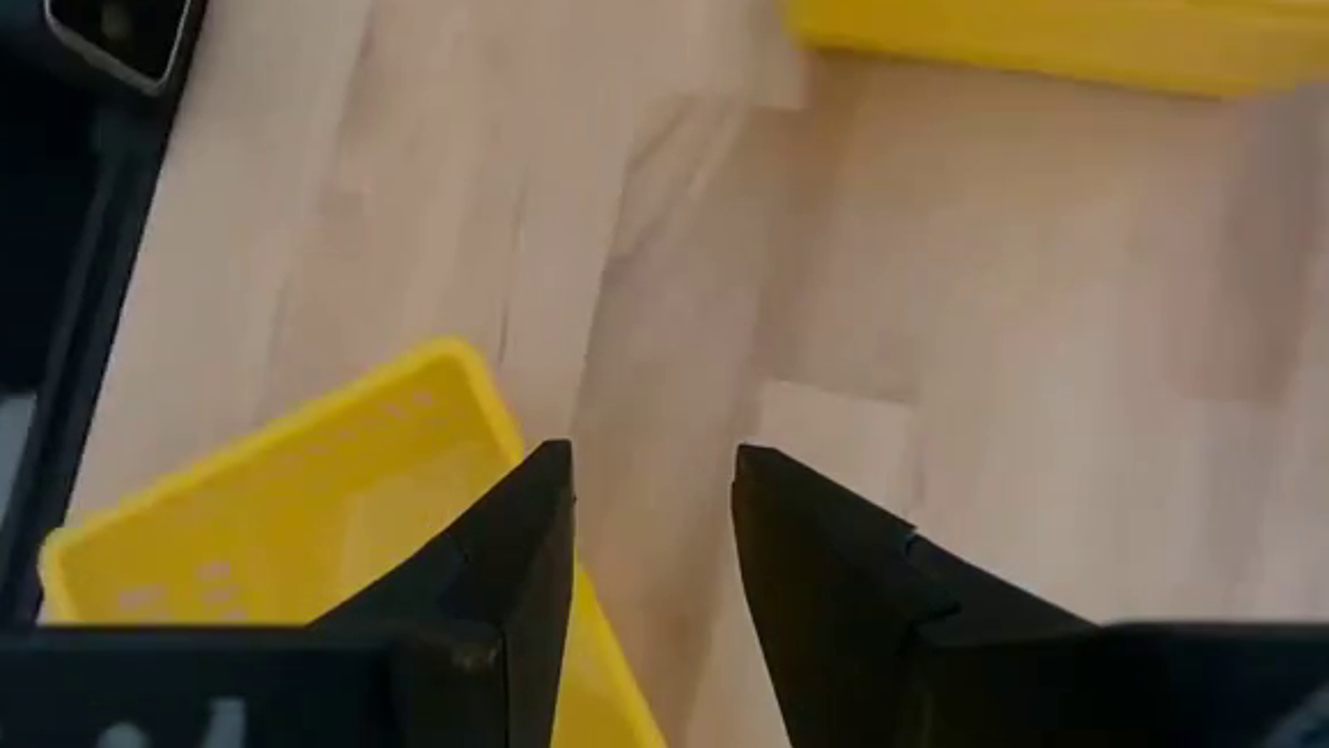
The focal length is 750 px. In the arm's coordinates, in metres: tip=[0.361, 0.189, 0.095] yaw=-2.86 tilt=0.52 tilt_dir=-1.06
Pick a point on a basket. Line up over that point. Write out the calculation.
Basket: at (262, 533)
Where the gripper would land: (676, 456)
Offset right in the image ≈ -0.114 m
Offset up in the image ≈ -0.021 m
Image right, in the arm's axes = (cos(yaw), sin(yaw)) = (cos(-2.86), sin(-2.86)) = (-0.961, -0.278)
Image up, in the arm's axes = (-sin(yaw), cos(yaw)) = (0.278, -0.961)
Move = offset right * image right + offset up * image up = -0.114 * (-0.961, -0.278) + (-0.021) * (0.278, -0.961) = (0.104, 0.052) m
New position = tip + move = (0.361, 0.189) + (0.104, 0.052) = (0.465, 0.241) m
Distance to move = sqrt(0.104^2 + 0.052^2) = 0.116 m
Lined up already (within 0.02 m)? 0.116 >= 0.02, so no
